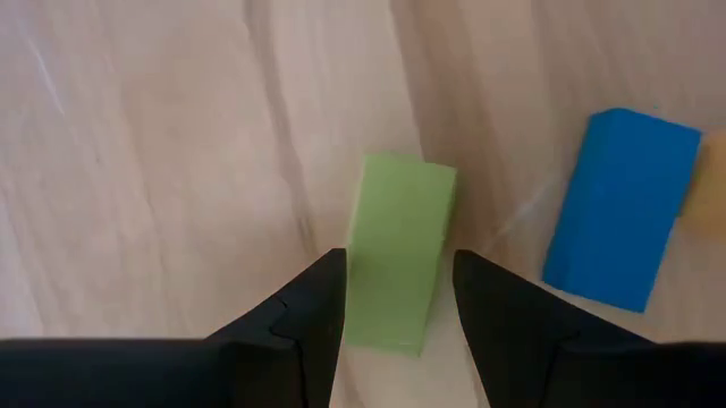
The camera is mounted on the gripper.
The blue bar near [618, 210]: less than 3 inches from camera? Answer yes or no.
no

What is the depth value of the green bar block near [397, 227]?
approximately 4.4 inches

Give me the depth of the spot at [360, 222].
approximately 4.3 inches

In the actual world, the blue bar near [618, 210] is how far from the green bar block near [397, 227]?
approximately 2.7 inches

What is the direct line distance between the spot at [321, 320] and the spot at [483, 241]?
approximately 2.8 inches

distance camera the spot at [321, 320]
approximately 3.0 inches

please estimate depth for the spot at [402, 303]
approximately 4.5 inches

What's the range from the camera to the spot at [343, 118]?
approximately 4.7 inches

